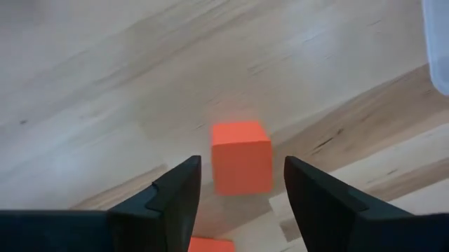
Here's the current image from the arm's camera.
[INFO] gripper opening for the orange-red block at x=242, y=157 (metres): 0.029
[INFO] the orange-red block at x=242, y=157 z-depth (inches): 4.4
